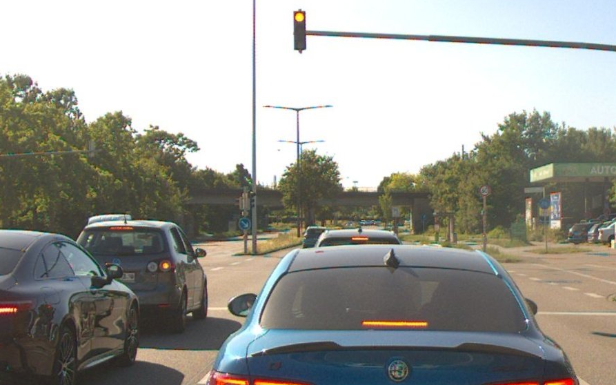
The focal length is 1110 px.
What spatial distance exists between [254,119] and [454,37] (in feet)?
124

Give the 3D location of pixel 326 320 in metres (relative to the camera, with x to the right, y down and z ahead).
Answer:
(0.09, 0.56, 5.07)

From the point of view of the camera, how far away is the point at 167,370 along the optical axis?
12.0m

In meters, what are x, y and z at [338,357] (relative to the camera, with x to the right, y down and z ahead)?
(0.13, 0.64, 4.54)

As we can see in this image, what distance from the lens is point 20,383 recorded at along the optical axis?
8.77m

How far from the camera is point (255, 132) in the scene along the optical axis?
61.9 metres

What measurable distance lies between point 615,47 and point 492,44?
109 inches

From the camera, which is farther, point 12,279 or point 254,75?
point 254,75

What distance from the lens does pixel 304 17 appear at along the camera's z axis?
24517 millimetres

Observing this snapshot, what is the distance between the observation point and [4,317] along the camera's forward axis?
8716mm

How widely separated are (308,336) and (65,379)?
204 inches

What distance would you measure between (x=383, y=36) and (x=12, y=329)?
674 inches

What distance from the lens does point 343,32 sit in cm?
2495

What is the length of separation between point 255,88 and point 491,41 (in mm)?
38148

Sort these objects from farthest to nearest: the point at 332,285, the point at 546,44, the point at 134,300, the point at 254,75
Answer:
the point at 254,75, the point at 546,44, the point at 134,300, the point at 332,285

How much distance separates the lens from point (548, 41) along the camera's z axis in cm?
2458

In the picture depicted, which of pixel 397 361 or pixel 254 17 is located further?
pixel 254 17

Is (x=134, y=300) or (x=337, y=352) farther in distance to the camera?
(x=134, y=300)

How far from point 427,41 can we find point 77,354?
1622 centimetres

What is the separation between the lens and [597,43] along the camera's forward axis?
24531 millimetres

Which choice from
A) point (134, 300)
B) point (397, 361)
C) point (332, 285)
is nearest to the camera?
point (397, 361)

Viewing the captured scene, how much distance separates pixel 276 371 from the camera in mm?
4607

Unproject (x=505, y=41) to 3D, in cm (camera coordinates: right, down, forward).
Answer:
(440, -322, 2462)
